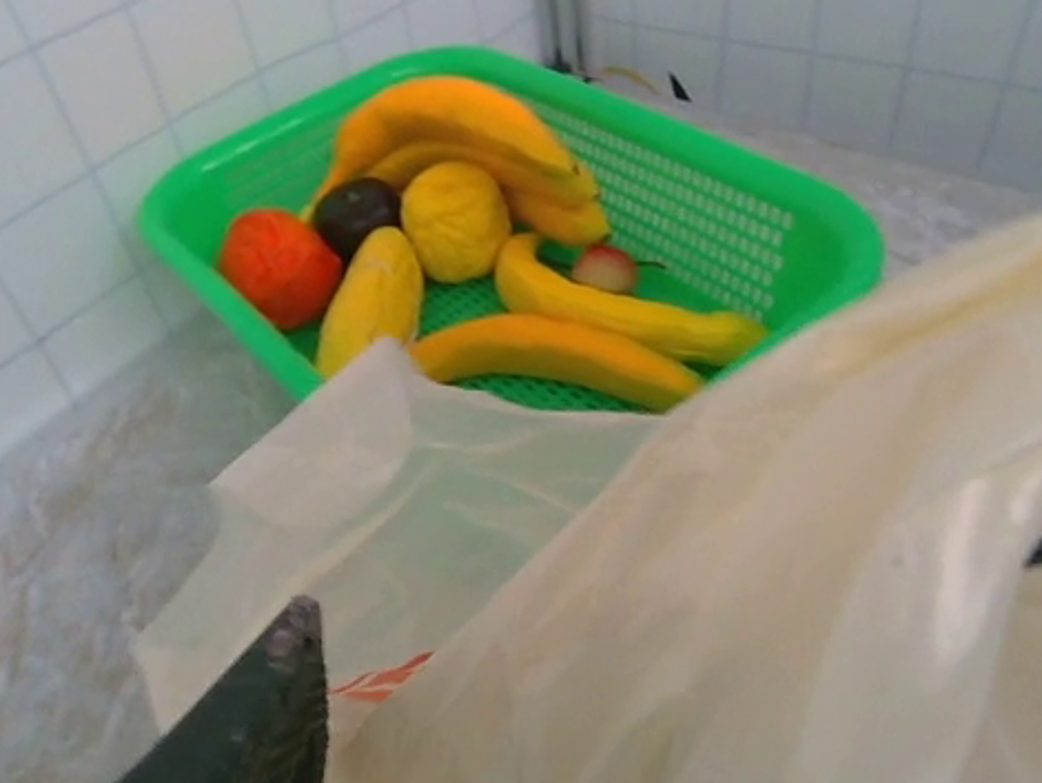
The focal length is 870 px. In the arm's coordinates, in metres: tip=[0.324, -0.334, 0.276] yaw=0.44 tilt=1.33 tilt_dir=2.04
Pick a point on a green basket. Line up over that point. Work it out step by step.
Green basket: at (797, 238)
Spot straight below the gripper: below the image
Error right in the image ≈ 0.140 m
Error up in the image ≈ 0.310 m
Image right, in the arm's axes = (cos(yaw), sin(yaw)) = (cos(0.44), sin(0.44)) = (0.905, 0.426)
Image up, in the arm's axes = (-sin(yaw), cos(yaw)) = (-0.426, 0.905)
Move = error right × image right + error up × image up = 0.140 × (0.905, 0.426) + 0.310 × (-0.426, 0.905) = (-0.005, 0.340) m
Goal = tip + move = (0.324, -0.334) + (-0.005, 0.340) = (0.319, 0.006) m
Length of the move = √((-0.005)² + 0.340²) = 0.340 m
Lined up to begin with (within 0.02 m)? 0.340 ≥ 0.02, so no
